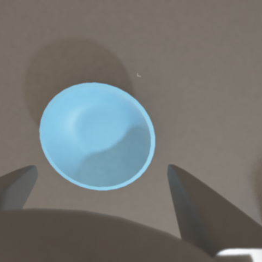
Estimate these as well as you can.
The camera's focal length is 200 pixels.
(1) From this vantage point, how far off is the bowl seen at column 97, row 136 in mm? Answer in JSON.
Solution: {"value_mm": 167}
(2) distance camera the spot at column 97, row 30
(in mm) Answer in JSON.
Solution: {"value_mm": 142}
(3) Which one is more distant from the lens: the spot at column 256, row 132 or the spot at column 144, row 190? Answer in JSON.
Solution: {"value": "spot at column 144, row 190"}
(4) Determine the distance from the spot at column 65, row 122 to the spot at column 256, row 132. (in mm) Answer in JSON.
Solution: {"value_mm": 158}
